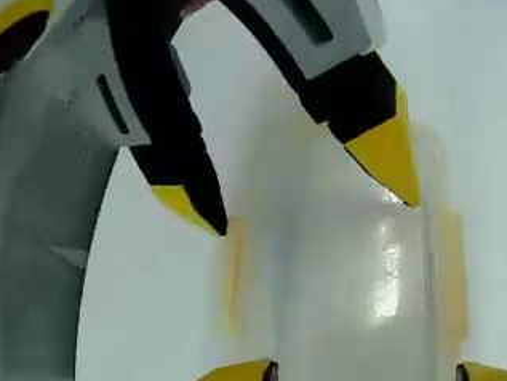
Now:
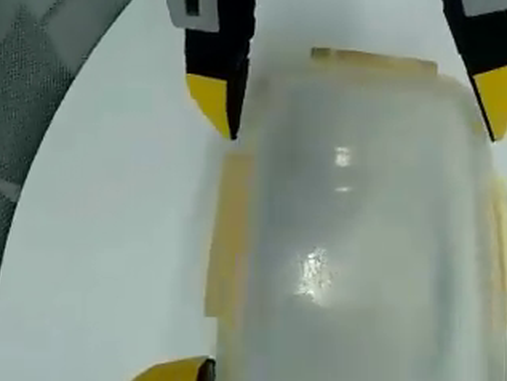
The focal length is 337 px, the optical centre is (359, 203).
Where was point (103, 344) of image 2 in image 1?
[168, 372]
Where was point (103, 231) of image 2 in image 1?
[159, 283]
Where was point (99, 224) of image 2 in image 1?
[155, 278]
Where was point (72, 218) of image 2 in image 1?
[133, 275]
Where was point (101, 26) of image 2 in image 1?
hidden
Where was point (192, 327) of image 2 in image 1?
[237, 351]
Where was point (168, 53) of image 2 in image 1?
hidden
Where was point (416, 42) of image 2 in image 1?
[402, 70]
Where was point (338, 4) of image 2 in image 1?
hidden
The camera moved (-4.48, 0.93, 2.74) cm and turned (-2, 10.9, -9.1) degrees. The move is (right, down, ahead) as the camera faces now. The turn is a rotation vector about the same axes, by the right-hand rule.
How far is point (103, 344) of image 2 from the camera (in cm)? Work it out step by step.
Same point in image 1: (168, 372)
Lens distortion: too large to triangulate
Depth by eye ≈ 14.7 cm
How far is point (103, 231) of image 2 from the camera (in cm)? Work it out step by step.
Same point in image 1: (159, 283)
Lens distortion: too large to triangulate
Depth by eye ≈ 17.1 cm
